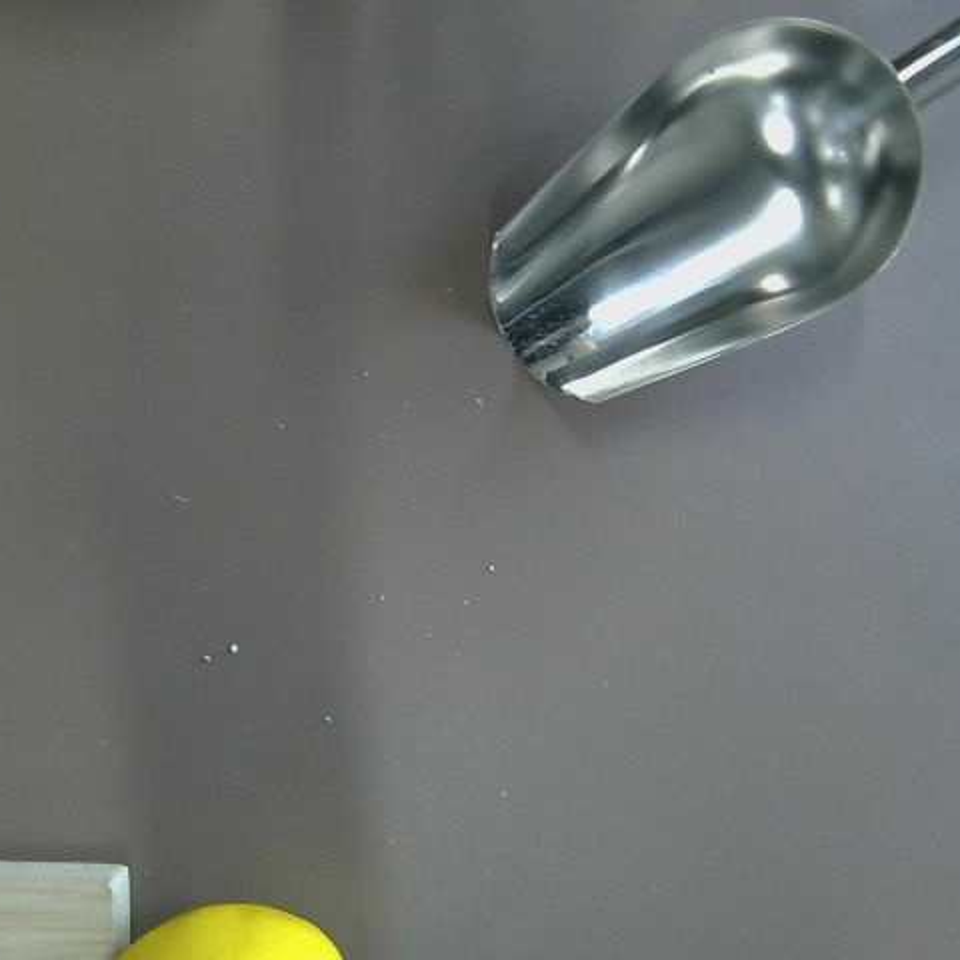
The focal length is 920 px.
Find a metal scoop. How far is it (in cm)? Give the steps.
Pixel: (707, 199)
Endpoints: (690, 56), (879, 269)
Span in pixels = √((879 - 690)² + (269 - 56)²) = 285 px
Actual span ≈ 9.5 cm
Depth = focal length × actual span / span in pixels = 920 × 9.5 / 285 = 30.7 cm
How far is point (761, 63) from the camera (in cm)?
30.8
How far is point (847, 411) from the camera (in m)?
0.345
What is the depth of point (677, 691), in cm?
35.1
